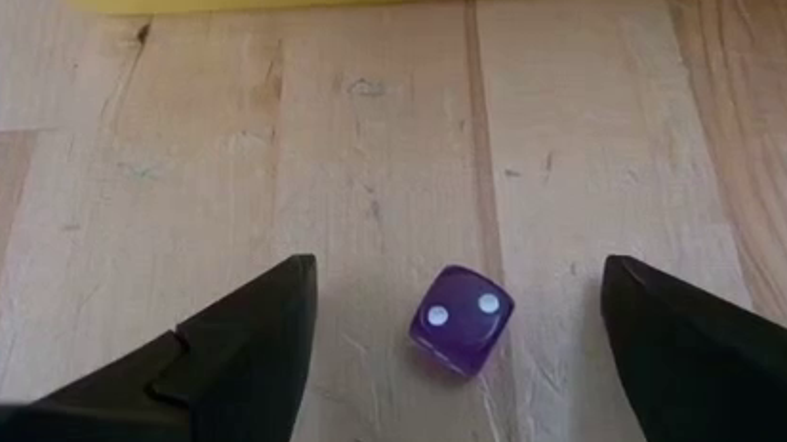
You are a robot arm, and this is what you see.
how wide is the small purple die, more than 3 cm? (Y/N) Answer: N
